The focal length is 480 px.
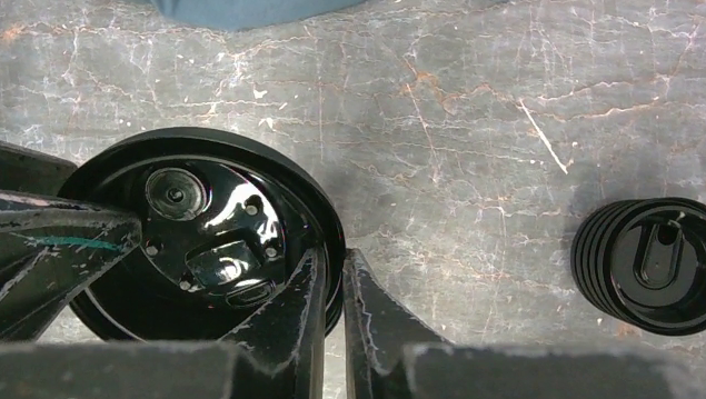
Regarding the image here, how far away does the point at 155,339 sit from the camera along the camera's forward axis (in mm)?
164

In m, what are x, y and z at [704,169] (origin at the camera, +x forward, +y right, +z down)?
(0.374, 0.270, -0.023)

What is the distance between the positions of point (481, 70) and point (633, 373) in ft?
1.24

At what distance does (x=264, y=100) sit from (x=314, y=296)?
12.62 inches

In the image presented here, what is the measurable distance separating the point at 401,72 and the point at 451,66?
0.04 meters

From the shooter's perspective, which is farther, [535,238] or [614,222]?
[535,238]

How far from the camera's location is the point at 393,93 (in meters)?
0.39

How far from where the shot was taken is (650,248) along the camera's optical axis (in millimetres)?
330

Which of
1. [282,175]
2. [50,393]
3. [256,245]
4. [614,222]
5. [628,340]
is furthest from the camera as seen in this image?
[628,340]

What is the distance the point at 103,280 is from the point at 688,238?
36.3cm

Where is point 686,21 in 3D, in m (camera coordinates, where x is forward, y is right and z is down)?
(0.369, 0.253, -0.135)

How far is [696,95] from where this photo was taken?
372 mm

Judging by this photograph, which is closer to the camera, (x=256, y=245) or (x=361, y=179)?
(x=256, y=245)

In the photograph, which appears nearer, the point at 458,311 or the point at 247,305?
the point at 247,305

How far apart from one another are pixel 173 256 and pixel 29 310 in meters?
0.05

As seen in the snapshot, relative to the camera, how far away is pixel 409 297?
39.8 cm

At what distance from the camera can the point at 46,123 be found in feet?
1.36

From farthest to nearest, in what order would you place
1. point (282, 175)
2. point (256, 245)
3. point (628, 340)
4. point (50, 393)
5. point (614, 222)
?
point (628, 340)
point (614, 222)
point (256, 245)
point (282, 175)
point (50, 393)

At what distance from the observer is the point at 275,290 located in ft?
0.54

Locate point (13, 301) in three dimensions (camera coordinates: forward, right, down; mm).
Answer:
(114, -83, 25)

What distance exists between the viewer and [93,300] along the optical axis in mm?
152

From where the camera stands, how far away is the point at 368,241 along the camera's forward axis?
1.306ft

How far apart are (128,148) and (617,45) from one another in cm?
37.4
